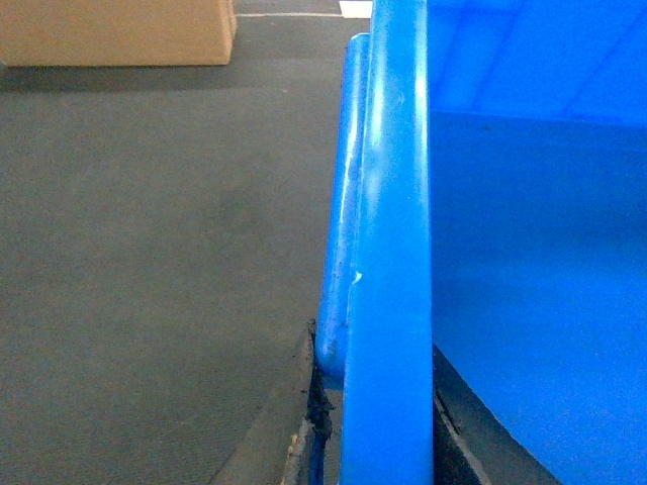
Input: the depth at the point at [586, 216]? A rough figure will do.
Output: 27 cm.
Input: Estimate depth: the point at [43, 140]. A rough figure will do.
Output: 62 cm.
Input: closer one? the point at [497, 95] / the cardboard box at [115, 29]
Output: The point at [497, 95].
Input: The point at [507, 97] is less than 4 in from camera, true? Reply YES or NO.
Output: NO.
